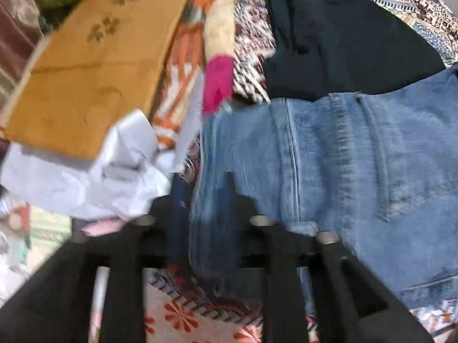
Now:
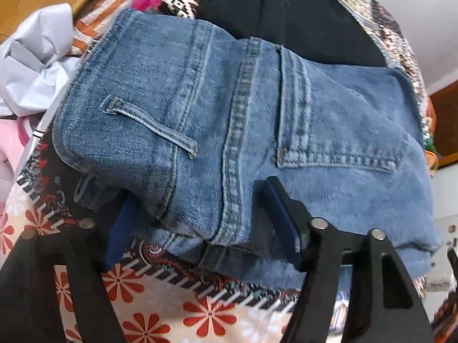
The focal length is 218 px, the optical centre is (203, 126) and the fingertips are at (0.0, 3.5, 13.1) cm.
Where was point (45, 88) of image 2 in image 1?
[148, 194]
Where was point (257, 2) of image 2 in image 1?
[317, 54]
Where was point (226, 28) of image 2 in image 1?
[300, 95]
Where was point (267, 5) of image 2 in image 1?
[326, 55]
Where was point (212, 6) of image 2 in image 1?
[279, 75]
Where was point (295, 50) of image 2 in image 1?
[366, 87]
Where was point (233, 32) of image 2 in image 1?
[307, 97]
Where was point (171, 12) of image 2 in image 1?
[247, 100]
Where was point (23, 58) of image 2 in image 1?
[118, 175]
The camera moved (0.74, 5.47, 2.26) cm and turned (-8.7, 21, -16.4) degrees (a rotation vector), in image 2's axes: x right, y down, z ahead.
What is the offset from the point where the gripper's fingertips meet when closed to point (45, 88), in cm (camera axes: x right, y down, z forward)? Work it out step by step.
Same point in image 1: (148, 194)
Lens distortion: too large to triangulate
Depth by eye ≈ 19.1 cm
Right of the camera ≈ -17.4 cm
Down from the camera ≈ -4.2 cm
From the fingertips = (right, down, depth) - fingertips = (-17.4, -4.2, 19.1) - (0.0, 3.5, 13.1) = (-17.4, -7.7, 6.0) cm
If I closed now, would that point be between the fingertips? no
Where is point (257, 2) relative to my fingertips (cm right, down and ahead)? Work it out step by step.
Same point in image 1: (317, 54)
Lens distortion: too large to triangulate
Depth by eye ≈ 21.8 cm
Right of the camera ≈ 6.3 cm
Down from the camera ≈ -14.4 cm
From the fingertips = (right, down, depth) - fingertips = (6.3, -14.4, 21.8) - (0.0, 3.5, 13.1) = (6.3, -17.9, 8.7) cm
If I closed now, would that point be between the fingertips? no
